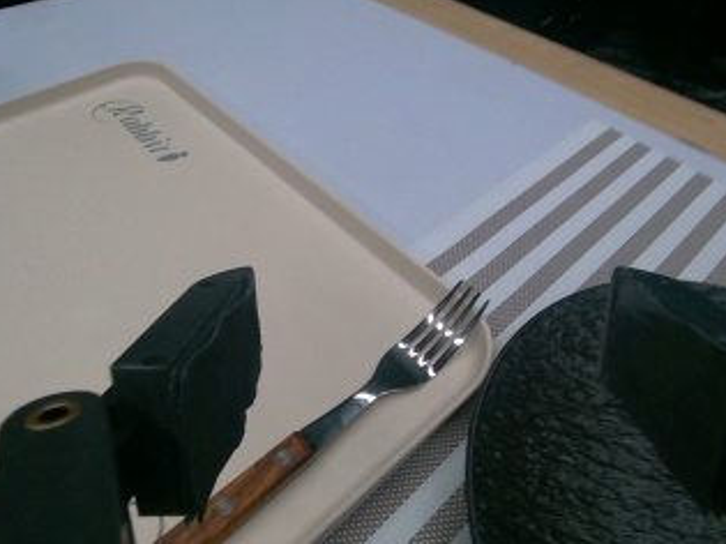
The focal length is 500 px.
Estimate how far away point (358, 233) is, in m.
0.284
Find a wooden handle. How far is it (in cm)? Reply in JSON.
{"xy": [233, 503], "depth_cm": 19.0}
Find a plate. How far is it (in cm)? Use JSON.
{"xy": [568, 480], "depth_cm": 19.1}
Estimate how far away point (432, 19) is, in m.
0.508
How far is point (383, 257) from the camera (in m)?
0.275
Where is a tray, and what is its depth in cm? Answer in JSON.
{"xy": [93, 192], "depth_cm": 31.3}
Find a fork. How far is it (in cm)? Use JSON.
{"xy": [416, 358], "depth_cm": 23.7}
